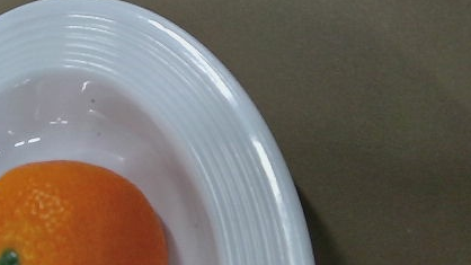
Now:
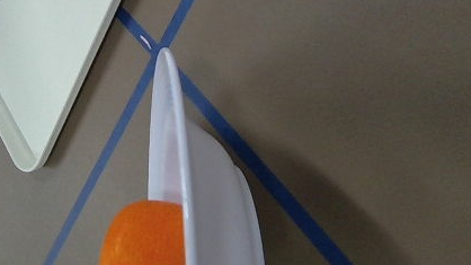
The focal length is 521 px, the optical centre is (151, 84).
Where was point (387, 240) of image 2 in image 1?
hidden
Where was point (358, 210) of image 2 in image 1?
hidden
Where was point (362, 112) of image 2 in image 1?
hidden
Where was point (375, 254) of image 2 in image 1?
hidden
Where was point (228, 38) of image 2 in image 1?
out of view
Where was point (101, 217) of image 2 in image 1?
out of view
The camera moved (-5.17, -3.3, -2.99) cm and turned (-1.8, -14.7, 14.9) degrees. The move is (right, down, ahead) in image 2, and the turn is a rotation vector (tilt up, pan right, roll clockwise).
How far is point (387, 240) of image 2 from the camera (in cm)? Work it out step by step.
In image 1: hidden, so can't triangulate
Depth by eye ~ 24.5 cm
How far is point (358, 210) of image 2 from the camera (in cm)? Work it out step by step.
In image 1: hidden, so can't triangulate
Depth by eye ~ 25.5 cm
